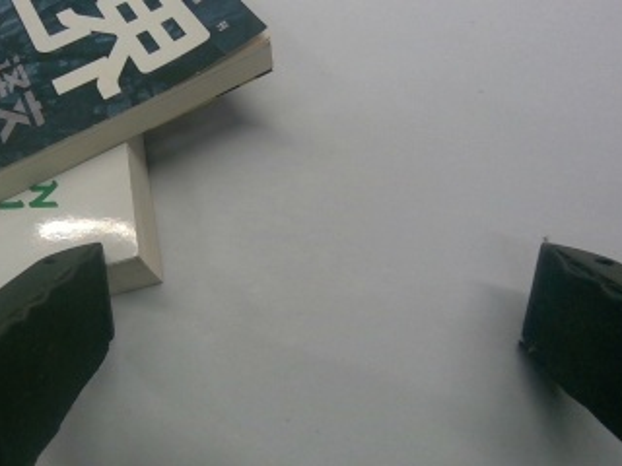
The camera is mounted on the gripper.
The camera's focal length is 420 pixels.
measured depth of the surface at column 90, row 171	97 mm
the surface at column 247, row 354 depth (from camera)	96 mm
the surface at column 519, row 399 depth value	94 mm
